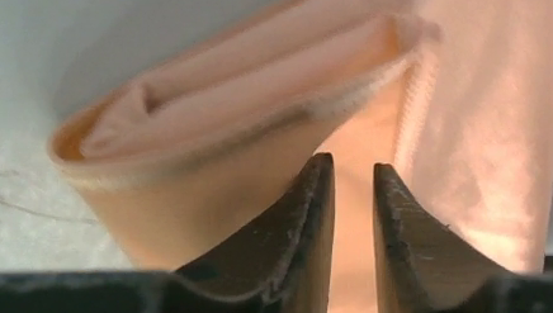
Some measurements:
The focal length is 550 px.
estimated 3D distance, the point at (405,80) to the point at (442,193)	3.0in
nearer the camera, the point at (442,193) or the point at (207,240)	the point at (207,240)
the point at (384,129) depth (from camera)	6.2in
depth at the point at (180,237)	5.4in
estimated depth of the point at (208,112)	4.8in
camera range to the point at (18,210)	5.0in
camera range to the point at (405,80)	5.6in
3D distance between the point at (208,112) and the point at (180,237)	1.3in
